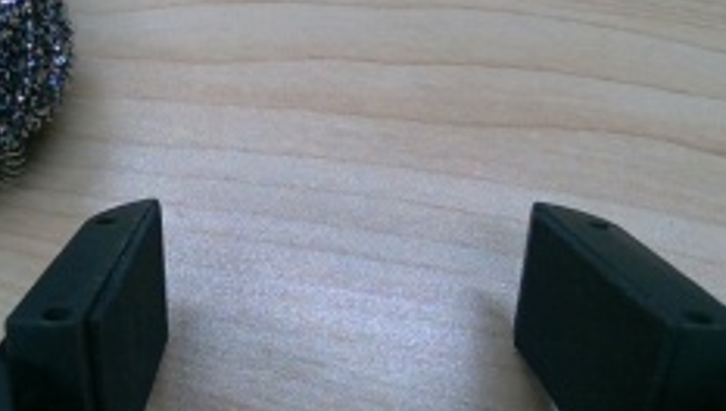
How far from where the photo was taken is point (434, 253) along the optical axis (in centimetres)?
11.7

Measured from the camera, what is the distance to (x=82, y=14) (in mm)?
138

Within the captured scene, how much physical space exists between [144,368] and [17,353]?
21mm

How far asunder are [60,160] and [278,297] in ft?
0.159

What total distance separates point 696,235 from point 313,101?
72mm

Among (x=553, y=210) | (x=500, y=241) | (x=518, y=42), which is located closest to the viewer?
(x=553, y=210)

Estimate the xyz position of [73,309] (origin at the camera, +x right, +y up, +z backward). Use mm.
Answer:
(-29, -10, -64)

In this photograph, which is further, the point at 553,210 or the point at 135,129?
the point at 135,129

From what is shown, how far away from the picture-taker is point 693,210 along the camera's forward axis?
0.126 metres

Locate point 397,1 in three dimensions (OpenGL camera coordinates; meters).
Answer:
(0.007, 0.043, -0.148)

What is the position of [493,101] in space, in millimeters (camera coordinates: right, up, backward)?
(25, 20, -136)

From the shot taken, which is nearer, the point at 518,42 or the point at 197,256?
the point at 197,256

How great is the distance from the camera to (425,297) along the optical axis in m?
0.112

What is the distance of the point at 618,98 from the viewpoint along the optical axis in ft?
0.455

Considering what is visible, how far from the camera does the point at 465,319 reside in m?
0.111

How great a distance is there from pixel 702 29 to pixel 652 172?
41 mm

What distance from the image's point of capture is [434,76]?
0.451 ft

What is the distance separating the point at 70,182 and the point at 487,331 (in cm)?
7.6

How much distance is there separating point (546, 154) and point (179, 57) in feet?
0.241

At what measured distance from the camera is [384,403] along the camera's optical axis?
0.336ft

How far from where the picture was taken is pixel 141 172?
0.119 m

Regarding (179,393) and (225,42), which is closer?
(179,393)

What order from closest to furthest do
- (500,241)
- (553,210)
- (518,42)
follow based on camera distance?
1. (553,210)
2. (500,241)
3. (518,42)
